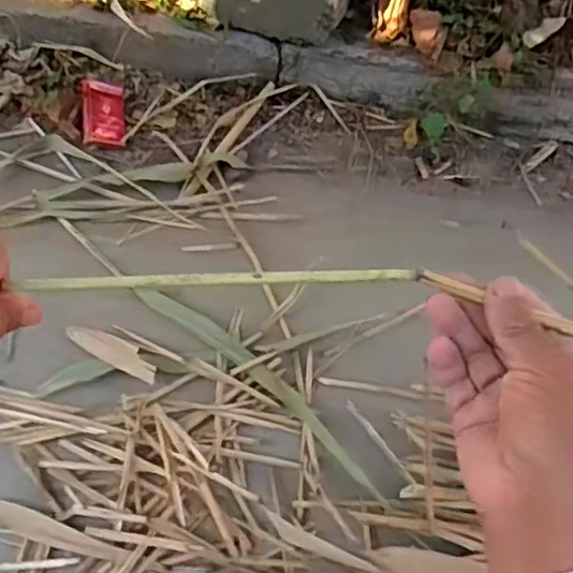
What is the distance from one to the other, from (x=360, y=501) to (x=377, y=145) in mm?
515

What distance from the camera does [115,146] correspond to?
3.258 ft

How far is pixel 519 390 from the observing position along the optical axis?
32.8cm

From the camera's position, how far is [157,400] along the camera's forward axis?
832 millimetres

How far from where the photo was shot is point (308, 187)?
3.298 feet

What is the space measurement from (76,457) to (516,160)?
747mm

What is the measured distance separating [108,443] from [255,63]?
0.582 meters

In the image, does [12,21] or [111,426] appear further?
[12,21]

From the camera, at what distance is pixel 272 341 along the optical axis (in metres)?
0.886

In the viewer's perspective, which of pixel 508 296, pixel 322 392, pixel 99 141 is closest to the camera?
pixel 508 296

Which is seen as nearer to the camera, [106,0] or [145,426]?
[145,426]

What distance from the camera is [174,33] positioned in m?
0.996

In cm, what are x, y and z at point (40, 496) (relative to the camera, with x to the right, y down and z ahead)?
(-27.6, 23.5, 79.0)

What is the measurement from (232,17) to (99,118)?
0.240m

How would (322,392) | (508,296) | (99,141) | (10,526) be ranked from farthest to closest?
(99,141)
(322,392)
(10,526)
(508,296)

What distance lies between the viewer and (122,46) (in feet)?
3.297

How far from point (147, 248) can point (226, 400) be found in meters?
0.243

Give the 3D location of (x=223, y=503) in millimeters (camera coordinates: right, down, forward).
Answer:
(-71, 246, 804)

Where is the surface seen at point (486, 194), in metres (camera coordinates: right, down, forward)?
(0.299, -0.138, 1.043)

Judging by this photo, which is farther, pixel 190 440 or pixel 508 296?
pixel 190 440

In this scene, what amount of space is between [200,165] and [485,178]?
0.426m

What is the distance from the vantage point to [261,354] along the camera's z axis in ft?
2.848

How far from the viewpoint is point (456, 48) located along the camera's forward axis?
3.198 feet
